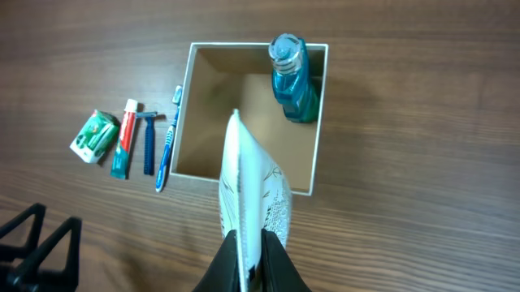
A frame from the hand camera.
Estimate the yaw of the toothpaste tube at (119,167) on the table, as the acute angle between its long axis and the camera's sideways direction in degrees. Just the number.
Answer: 74
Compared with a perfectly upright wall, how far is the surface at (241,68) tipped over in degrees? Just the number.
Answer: 1
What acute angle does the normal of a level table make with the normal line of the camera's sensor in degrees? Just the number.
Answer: 15
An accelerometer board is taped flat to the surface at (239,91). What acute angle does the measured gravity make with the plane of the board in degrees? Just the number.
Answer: 89
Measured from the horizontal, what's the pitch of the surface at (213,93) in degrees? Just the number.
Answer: 84
